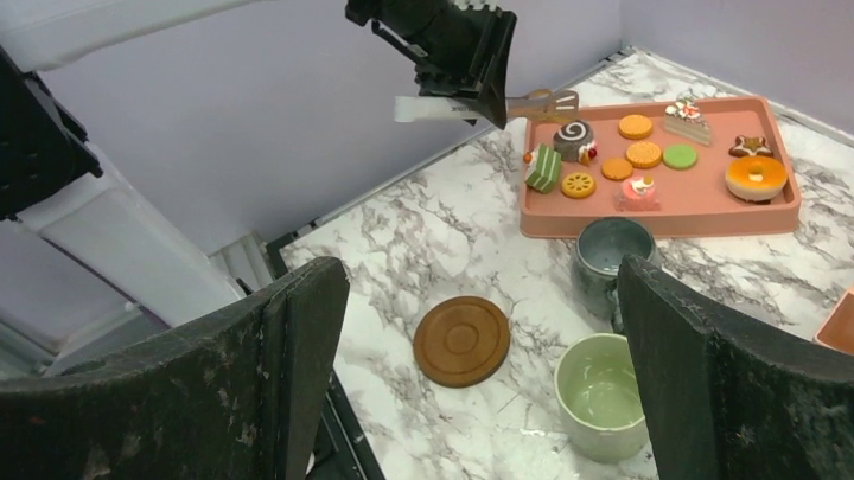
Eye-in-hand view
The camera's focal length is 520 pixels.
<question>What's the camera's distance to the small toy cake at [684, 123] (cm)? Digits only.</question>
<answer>71.5</answer>
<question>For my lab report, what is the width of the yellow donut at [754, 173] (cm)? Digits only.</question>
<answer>6.8</answer>
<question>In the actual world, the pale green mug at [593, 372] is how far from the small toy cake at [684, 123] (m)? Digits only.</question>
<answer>0.394</answer>
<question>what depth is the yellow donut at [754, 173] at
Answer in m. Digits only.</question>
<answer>0.624</answer>
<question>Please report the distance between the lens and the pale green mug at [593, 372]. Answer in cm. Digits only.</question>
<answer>48.3</answer>
